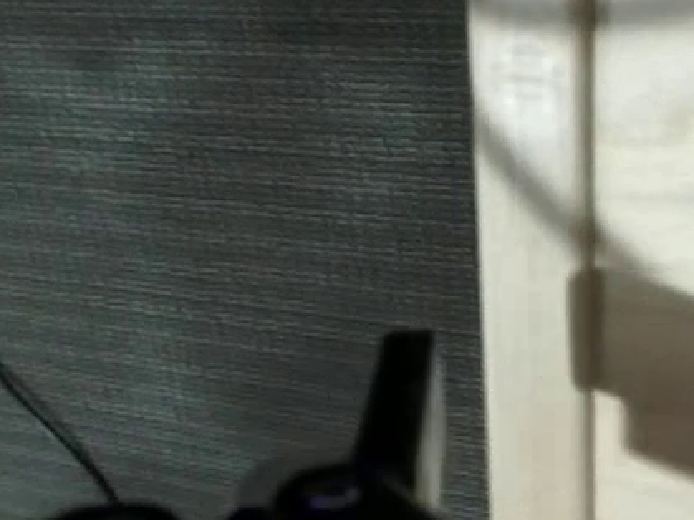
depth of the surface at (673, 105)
17.4 cm

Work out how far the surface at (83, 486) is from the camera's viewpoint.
149.0 cm

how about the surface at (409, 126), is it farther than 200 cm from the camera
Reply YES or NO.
NO

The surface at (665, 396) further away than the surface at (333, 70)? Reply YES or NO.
NO

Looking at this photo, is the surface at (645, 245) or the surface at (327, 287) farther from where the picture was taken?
the surface at (327, 287)

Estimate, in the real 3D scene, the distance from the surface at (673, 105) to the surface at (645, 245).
2.3 cm

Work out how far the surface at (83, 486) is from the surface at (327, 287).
47.9 cm

